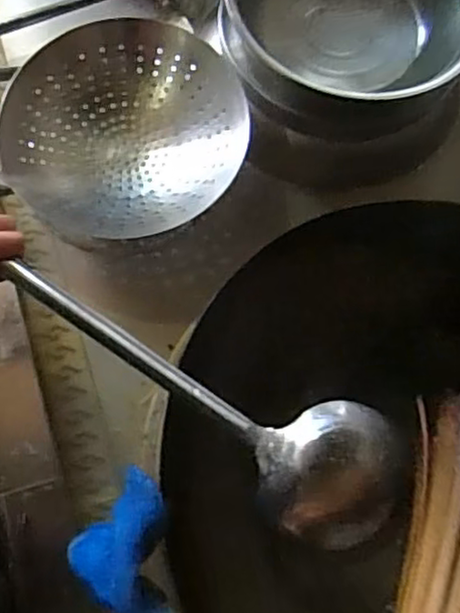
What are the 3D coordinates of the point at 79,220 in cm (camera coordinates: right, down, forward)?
(-18.8, -10.7, 80.4)

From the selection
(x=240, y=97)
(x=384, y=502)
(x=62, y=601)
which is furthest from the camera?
(x=240, y=97)

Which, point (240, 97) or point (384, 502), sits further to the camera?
point (240, 97)

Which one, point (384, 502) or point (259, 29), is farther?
point (259, 29)

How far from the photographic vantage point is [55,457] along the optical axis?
74.2 cm

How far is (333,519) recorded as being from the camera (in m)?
0.531

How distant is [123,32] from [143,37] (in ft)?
0.091

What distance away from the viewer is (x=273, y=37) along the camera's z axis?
884 millimetres

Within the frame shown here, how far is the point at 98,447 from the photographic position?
0.755 metres

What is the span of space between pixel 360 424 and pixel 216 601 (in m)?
0.248

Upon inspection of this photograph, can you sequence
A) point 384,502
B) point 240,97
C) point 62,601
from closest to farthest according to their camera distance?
1. point 384,502
2. point 62,601
3. point 240,97

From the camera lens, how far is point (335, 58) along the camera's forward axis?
32.98 inches

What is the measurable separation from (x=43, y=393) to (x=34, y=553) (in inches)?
7.04

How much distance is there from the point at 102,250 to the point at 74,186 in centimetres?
9.0

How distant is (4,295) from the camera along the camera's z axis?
75.7cm

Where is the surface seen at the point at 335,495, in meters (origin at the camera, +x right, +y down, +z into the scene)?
(0.072, 0.134, 0.522)

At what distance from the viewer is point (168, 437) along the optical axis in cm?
54.6

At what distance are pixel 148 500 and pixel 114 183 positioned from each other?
0.443 metres

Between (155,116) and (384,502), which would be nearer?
(384,502)

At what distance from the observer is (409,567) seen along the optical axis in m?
0.443

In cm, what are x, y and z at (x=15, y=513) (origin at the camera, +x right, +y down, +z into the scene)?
(-21.9, 20.7, 67.5)

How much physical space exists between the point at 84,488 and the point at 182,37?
560mm

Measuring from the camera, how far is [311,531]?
539mm
